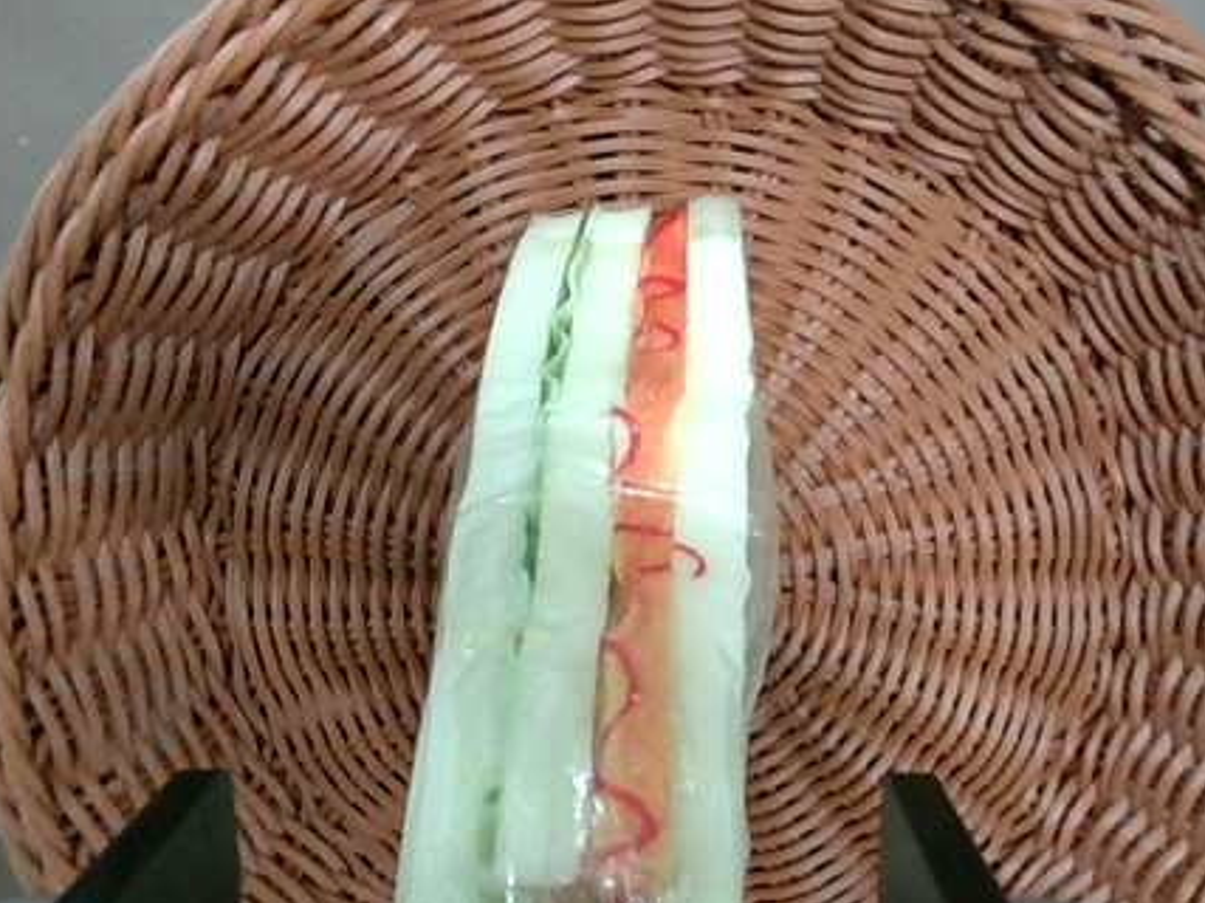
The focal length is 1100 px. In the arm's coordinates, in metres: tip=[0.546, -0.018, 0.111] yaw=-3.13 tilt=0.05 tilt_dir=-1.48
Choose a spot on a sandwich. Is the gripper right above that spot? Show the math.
Sandwich: pixel (594, 627)
Where the gripper would land: (567, 788)
Gap right in the picture: about 0.004 m
Gap up in the picture: about 0.022 m
Picture right, in the arm's axes = (cos(yaw), sin(yaw)) = (cos(-3.13), sin(-3.13)) = (-1.000, -0.012)
Picture up, in the arm's axes = (-sin(yaw), cos(yaw)) = (0.012, -1.000)
Move = gap right * picture right + gap up * picture up = 0.004 * (-1.000, -0.012) + 0.022 * (0.012, -1.000) = (-0.004, -0.022) m
Goal = tip + move = (0.546, -0.018) + (-0.004, -0.022) = (0.542, -0.040) m
Distance to move = sqrt((-0.004)^2 + (-0.022)^2) = 0.022 m
Lined up (within 0.02 m)? 0.022 >= 0.02, so no
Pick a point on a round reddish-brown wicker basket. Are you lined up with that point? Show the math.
Round reddish-brown wicker basket: pixel (1093, 311)
Where the gripper would land: (567, 788)
Gap right in the picture: about 0.114 m
Gap up in the picture: about 0.070 m
Picture right, in the arm's axes = (cos(yaw), sin(yaw)) = (cos(-3.13), sin(-3.13)) = (-1.000, -0.012)
Picture up, in the arm's axes = (-sin(yaw), cos(yaw)) = (0.012, -1.000)
Move = gap right * picture right + gap up * picture up = 0.114 * (-1.000, -0.012) + 0.070 * (0.012, -1.000) = (-0.113, -0.071) m
Goal = tip + move = (0.546, -0.018) + (-0.113, -0.071) = (0.433, -0.089) m
Distance to move = sqrt((-0.113)^2 + (-0.071)^2) = 0.133 m
Lined up (within 0.02 m)? 0.133 >= 0.02, so no
